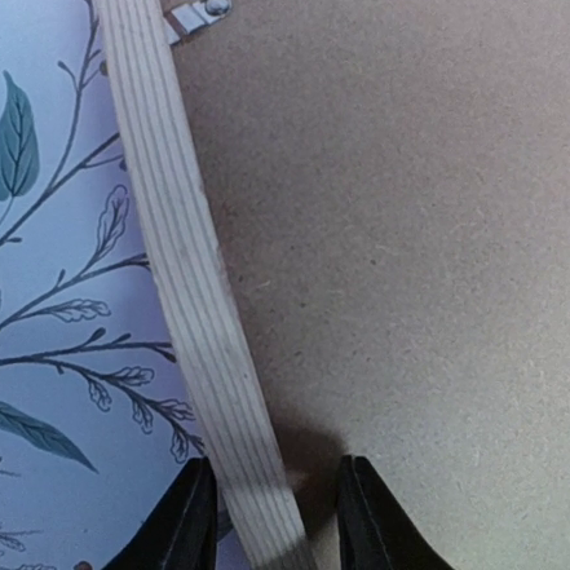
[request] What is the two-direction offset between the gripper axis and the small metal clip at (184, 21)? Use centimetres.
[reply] 2.4 left, then 9.7 up
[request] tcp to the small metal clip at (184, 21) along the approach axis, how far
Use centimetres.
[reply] 5.3
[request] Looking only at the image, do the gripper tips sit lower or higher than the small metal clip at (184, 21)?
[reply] lower
